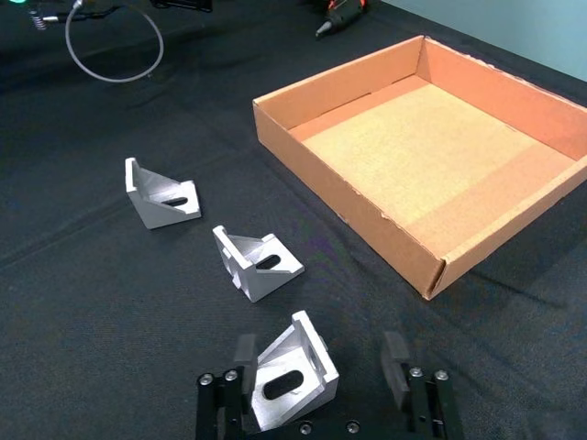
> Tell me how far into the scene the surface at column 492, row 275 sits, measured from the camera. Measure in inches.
I'd estimate 9.0 inches.
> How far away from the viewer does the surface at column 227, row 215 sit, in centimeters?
The depth is 26.8 centimeters.
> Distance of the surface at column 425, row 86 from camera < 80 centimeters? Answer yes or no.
yes
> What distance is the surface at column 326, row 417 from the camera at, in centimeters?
Maybe 18.0 centimeters.
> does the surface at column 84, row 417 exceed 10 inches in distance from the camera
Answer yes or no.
no
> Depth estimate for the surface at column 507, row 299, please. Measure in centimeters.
Around 21.8 centimeters.
